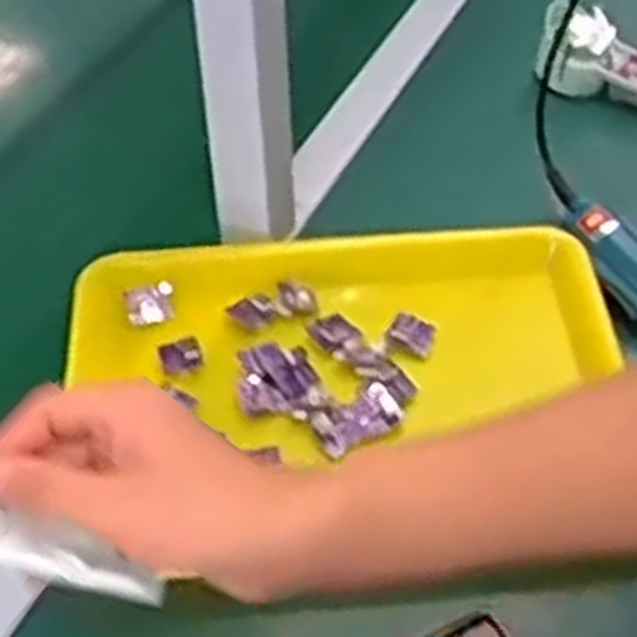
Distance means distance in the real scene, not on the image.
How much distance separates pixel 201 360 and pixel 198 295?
0.059 meters

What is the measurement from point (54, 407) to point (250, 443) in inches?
8.10

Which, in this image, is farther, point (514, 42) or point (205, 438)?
point (514, 42)

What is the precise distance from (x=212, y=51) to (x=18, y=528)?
1.097ft

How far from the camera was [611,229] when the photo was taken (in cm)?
75.2

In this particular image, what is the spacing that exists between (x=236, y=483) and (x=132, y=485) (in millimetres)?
40

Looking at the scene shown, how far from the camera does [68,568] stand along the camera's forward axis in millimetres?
452

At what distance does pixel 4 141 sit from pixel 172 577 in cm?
82.9

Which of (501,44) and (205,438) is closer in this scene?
(205,438)

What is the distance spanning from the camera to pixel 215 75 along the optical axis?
0.701 meters

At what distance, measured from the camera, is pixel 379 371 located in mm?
704

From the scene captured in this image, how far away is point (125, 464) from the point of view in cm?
45.8

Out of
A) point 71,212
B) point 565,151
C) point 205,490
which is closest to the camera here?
point 205,490

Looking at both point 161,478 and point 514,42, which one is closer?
point 161,478

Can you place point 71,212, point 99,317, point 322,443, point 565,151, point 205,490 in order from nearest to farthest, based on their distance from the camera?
1. point 205,490
2. point 322,443
3. point 99,317
4. point 565,151
5. point 71,212

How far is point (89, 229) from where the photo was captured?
1257 millimetres

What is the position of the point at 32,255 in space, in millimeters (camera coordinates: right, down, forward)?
(-300, -66, 1231)

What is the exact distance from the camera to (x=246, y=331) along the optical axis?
73.7 centimetres

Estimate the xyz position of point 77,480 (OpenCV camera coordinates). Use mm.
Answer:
(-95, 64, 462)

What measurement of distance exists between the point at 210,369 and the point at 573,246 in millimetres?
248

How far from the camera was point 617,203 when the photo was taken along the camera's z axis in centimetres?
99.6

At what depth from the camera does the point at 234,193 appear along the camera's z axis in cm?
75.7

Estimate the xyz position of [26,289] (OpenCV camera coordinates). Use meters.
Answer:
(-0.308, -0.030, 1.242)
